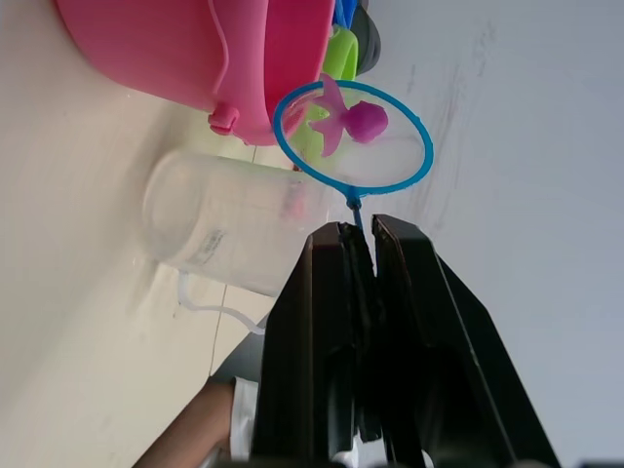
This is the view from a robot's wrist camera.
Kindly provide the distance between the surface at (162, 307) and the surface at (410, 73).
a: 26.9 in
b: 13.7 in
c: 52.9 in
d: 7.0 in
a
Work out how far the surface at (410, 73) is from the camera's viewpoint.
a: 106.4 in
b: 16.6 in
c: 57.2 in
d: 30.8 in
d
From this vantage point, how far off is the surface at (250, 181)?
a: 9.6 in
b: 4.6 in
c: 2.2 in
a
